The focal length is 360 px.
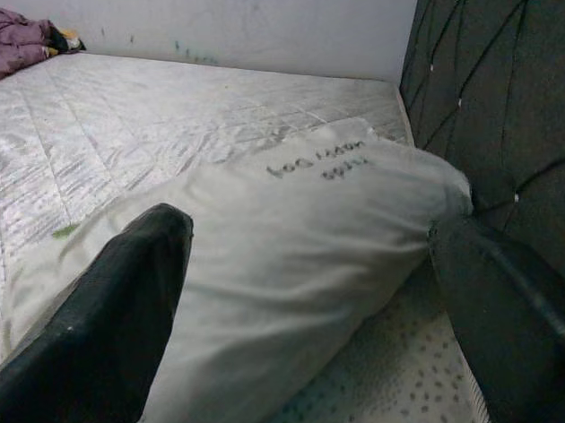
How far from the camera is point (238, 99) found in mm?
1106

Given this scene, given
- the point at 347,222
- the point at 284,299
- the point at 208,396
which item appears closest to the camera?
the point at 208,396

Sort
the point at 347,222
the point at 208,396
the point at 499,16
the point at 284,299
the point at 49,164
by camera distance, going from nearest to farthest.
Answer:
the point at 208,396, the point at 284,299, the point at 347,222, the point at 499,16, the point at 49,164

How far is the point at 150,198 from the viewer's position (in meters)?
0.430

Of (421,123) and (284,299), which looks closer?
(284,299)

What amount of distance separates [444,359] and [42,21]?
169.1cm

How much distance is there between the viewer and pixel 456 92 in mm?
641

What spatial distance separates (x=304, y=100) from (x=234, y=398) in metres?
0.971

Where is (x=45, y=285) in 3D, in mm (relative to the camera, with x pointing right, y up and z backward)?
(-221, -69, -339)

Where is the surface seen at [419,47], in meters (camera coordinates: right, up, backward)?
(0.380, 0.457, -1.006)

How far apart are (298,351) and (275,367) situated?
0.026 meters

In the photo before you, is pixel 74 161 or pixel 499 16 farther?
pixel 74 161

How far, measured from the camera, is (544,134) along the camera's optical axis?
357 millimetres

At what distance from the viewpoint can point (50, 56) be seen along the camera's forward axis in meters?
1.377

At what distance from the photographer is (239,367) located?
28.7cm

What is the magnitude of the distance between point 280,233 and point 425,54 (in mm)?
785

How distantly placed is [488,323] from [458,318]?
0.49 inches

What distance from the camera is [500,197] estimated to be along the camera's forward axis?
43.0cm

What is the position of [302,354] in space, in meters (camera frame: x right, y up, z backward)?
(0.018, -0.129, -0.330)

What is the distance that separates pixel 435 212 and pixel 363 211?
0.377 ft

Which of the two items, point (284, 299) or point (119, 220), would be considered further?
point (119, 220)

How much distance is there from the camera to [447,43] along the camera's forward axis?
73.9cm

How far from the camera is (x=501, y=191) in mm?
429
